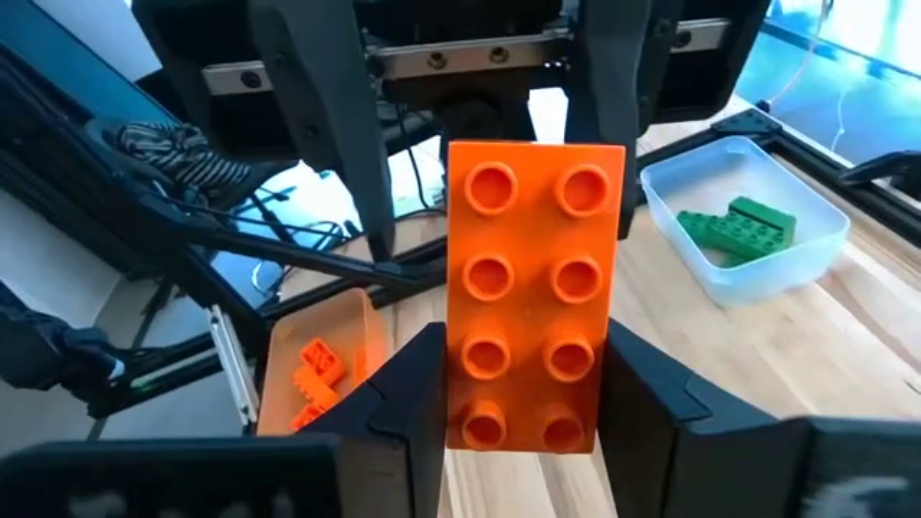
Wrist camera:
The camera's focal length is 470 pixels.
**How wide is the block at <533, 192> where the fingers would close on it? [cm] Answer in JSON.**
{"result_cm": 3.0}

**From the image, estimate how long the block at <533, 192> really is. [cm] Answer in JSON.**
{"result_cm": 6.0}

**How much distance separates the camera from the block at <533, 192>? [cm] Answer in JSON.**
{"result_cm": 8.5}

